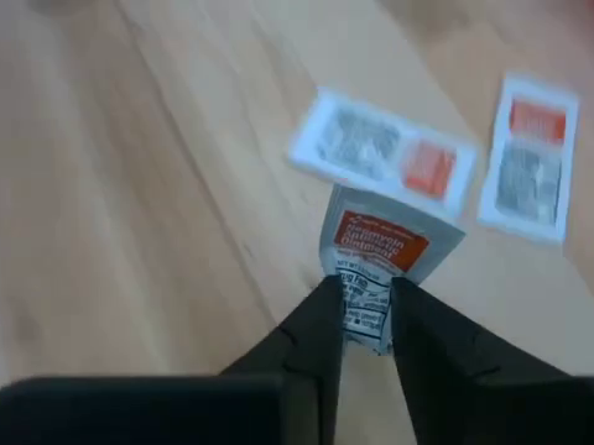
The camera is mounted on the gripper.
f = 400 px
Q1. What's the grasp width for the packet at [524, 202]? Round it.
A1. Roughly 3cm

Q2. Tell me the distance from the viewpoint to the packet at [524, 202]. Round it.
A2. Roughly 14cm

